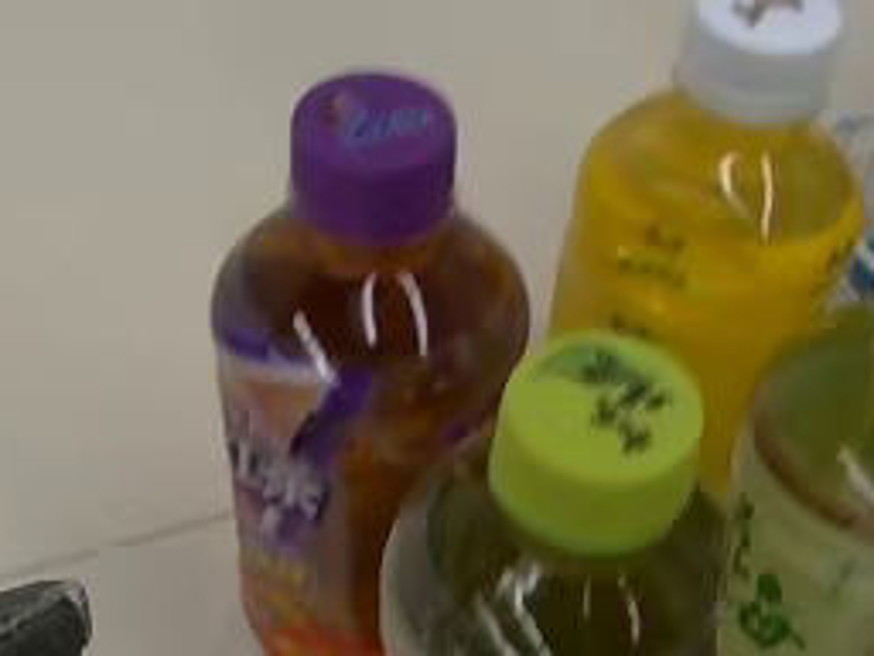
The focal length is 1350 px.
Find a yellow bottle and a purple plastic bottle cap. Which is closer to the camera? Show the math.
Yellow bottle: at (711, 237), depth ≈ 27.8 cm
Purple plastic bottle cap: at (370, 131), depth ≈ 23.4 cm
Comparison: 23.4 < 27.8
Closer to the camera: purple plastic bottle cap
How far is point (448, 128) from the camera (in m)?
0.236
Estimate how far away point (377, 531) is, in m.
0.279
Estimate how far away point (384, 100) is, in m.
0.238
